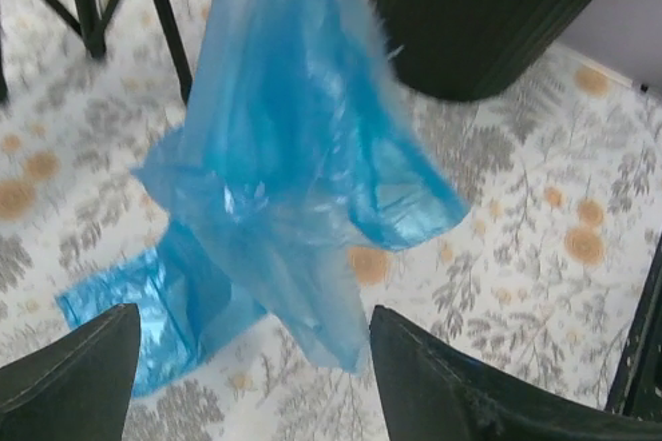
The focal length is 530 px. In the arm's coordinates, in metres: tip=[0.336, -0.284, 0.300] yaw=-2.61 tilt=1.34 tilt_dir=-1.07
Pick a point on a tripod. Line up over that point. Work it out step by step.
Tripod: at (90, 23)
Spot straight below the gripper: (218, 439)
Error right in the picture ≈ -0.132 m
Error up in the picture ≈ 0.349 m
Picture right, in the arm's axes = (cos(yaw), sin(yaw)) = (cos(-2.61), sin(-2.61)) = (-0.862, -0.507)
Picture up, in the arm's axes = (-sin(yaw), cos(yaw)) = (0.507, -0.862)
Move = error right * picture right + error up * picture up = -0.132 * (-0.862, -0.507) + 0.349 * (0.507, -0.862) = (0.291, -0.234) m
Target = tip + move = (0.336, -0.284) + (0.291, -0.234) = (0.627, -0.518) m
Length of the move = sqrt(0.291^2 + (-0.234)^2) = 0.373 m
Lined up before moving (within 0.02 m)? 0.373 >= 0.02, so no
